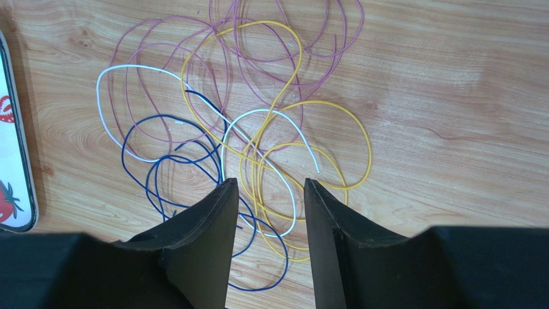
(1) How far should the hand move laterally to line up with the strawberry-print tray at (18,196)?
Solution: left by 32.5 centimetres
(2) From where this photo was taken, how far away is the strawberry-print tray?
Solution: approximately 35.2 centimetres
